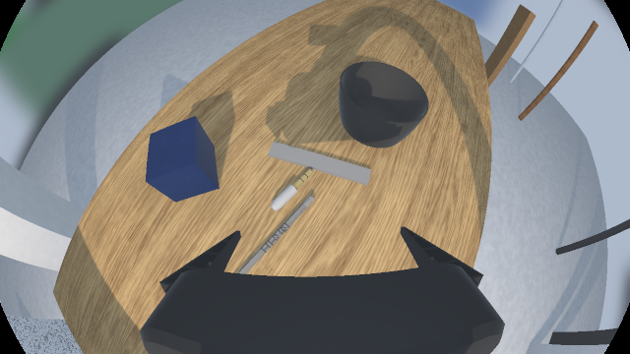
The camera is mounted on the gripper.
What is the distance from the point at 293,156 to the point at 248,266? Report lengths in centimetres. 14 cm.
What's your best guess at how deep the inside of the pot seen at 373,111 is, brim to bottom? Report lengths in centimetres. 6 cm.
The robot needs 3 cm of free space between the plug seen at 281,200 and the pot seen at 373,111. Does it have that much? Yes.
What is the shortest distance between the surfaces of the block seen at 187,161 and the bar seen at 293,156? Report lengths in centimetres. 7 cm.
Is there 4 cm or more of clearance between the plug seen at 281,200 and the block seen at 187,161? Yes.
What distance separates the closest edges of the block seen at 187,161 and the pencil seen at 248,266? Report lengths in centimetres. 9 cm.
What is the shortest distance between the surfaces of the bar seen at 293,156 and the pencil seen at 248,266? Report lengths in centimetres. 3 cm.
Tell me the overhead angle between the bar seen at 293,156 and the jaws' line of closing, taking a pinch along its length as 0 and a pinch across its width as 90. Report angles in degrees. 18°.
